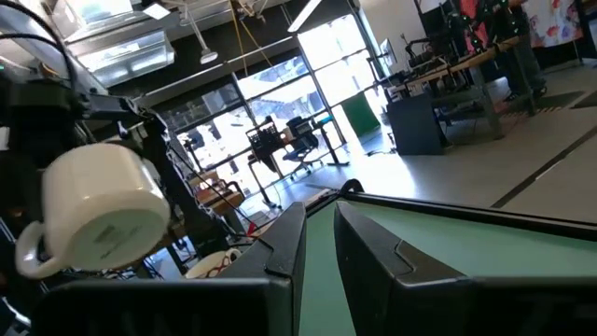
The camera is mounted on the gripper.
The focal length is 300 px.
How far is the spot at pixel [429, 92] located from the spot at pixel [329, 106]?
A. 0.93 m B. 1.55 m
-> B
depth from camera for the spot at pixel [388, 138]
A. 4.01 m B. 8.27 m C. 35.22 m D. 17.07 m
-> A
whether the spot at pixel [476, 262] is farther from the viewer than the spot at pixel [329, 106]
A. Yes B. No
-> B
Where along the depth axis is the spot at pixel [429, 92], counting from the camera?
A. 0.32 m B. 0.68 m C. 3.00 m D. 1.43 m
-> C
